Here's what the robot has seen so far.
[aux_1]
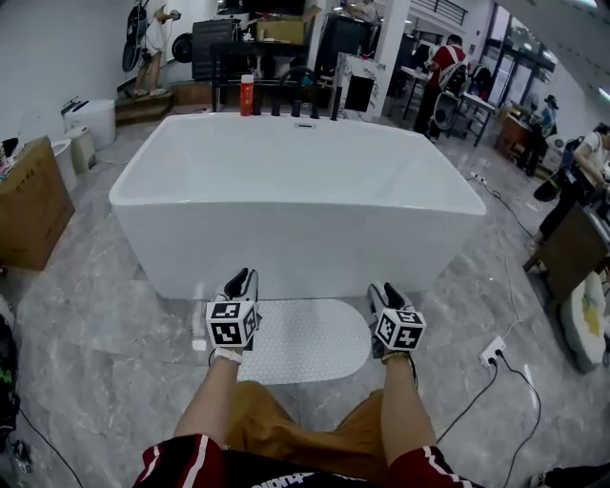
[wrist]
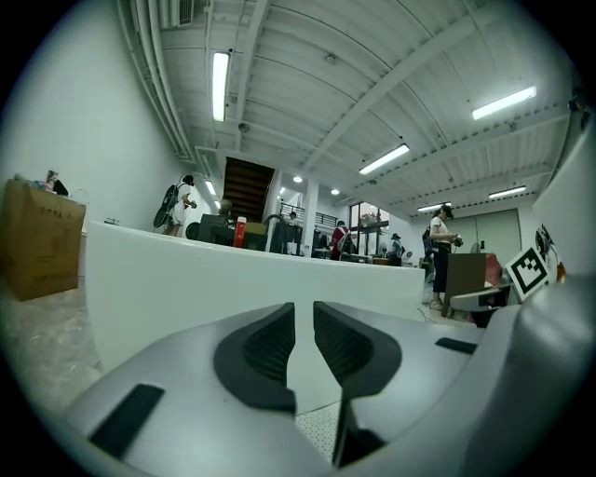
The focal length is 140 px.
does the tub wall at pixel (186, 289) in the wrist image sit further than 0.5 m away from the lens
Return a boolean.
false
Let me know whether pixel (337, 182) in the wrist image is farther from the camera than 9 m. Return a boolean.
false
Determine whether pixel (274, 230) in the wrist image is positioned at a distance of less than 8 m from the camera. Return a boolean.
true
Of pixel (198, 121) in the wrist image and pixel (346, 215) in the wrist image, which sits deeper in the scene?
pixel (346, 215) in the wrist image
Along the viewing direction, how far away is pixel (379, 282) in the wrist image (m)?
0.46
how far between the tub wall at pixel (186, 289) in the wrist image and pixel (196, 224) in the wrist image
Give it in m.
3.46
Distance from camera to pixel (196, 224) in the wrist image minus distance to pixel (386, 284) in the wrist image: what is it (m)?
2.39
